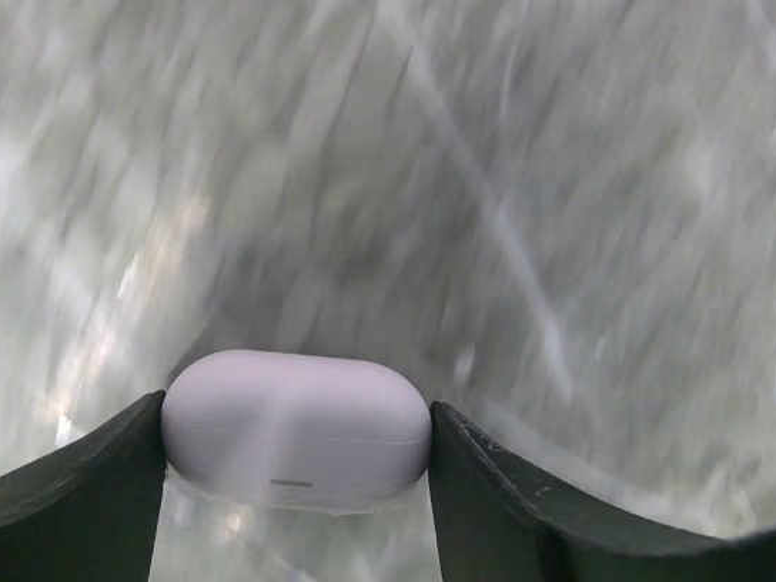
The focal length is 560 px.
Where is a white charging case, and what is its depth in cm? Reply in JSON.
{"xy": [268, 428], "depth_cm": 12.8}
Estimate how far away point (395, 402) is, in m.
0.129
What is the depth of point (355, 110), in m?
0.136
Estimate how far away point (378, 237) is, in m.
0.145
